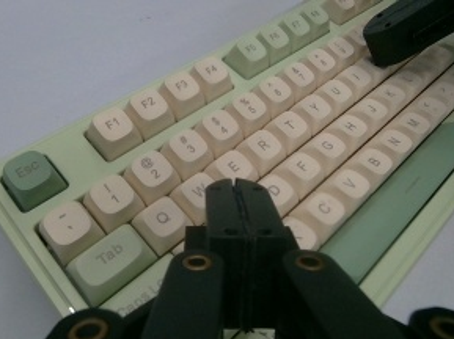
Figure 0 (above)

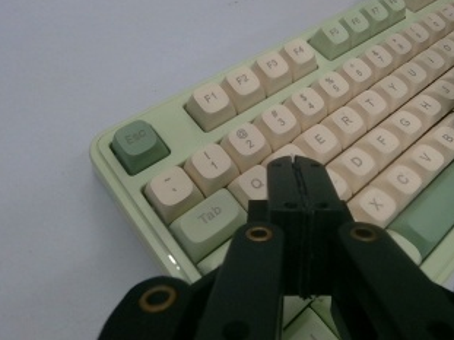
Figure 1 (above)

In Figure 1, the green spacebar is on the right.
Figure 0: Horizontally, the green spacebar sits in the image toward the right.
